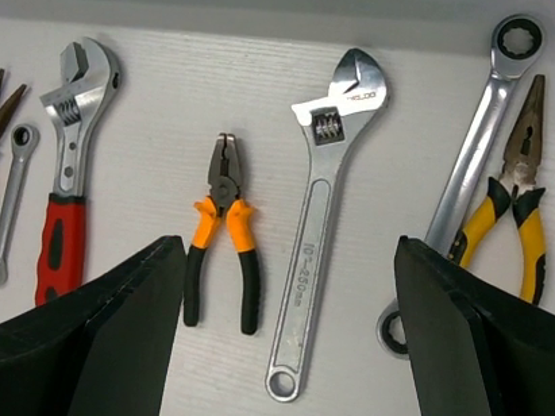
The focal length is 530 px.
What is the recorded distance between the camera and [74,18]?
1.381ft

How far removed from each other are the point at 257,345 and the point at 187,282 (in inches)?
2.64

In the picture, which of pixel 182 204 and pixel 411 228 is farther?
pixel 182 204

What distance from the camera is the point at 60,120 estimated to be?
1.361ft

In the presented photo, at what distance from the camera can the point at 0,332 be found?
0.084 m

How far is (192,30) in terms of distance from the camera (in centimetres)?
39.2

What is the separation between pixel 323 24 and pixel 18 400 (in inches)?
13.40

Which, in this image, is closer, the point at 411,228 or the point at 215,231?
the point at 411,228

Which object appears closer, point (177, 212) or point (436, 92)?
point (436, 92)

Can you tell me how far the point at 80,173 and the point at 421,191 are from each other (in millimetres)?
256

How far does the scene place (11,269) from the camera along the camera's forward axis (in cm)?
44.6

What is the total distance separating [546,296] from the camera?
12.99 inches

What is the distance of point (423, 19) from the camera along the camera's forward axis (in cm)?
34.4

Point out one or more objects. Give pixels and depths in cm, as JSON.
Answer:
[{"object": "silver adjustable wrench", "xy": [327, 204], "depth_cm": 36.2}]

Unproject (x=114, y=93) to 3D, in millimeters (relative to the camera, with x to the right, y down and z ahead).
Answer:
(-127, -89, 411)

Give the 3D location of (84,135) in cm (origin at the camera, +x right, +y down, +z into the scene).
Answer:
(-14.9, -5.6, 41.0)

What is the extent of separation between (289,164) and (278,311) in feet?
0.338

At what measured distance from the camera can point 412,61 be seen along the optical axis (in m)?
0.347
